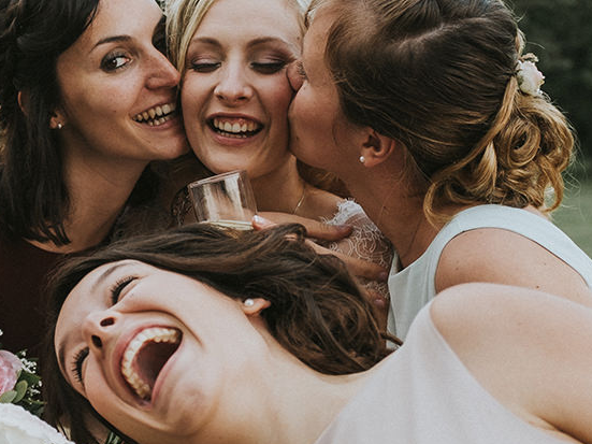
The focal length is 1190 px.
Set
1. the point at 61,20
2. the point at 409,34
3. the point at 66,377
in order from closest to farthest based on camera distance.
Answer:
1. the point at 66,377
2. the point at 409,34
3. the point at 61,20

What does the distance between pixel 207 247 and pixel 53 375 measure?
18.8 inches

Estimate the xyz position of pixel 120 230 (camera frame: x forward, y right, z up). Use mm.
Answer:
(3400, -504, -24)

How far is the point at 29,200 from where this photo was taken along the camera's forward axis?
10.5 ft

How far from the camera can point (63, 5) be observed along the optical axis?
3.15m

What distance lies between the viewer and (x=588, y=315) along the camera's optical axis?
1677 millimetres

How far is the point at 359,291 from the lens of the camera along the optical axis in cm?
212

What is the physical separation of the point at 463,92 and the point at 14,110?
4.33ft

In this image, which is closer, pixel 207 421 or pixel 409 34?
pixel 207 421

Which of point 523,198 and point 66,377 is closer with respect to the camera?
point 66,377

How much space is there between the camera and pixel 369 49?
2693 millimetres

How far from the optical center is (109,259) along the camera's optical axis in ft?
6.82

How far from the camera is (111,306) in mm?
1961

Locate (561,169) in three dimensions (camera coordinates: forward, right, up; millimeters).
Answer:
(2867, 605, 120)

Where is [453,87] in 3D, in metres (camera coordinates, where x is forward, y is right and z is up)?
(2.67, 0.34, 0.29)

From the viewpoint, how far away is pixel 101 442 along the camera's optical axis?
7.70 feet

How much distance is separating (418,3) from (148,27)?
0.87m

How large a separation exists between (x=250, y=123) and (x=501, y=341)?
5.18 ft

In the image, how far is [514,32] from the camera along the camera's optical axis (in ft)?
8.92

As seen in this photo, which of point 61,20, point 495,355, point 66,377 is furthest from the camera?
point 61,20

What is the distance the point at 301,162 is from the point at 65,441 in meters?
1.82

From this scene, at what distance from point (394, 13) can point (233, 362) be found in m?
1.10
